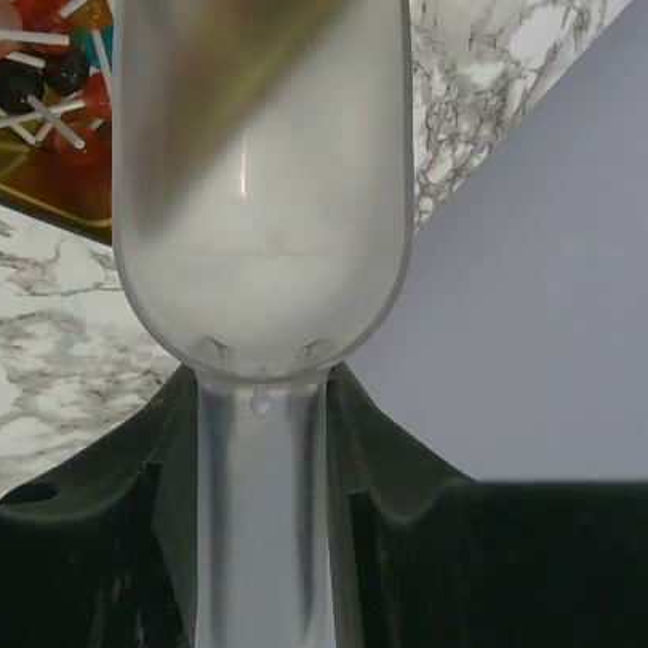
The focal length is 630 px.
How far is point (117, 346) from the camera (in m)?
0.330
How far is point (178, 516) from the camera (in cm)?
8.7
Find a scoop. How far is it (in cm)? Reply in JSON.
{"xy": [264, 66], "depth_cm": 11.1}
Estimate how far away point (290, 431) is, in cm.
11.9
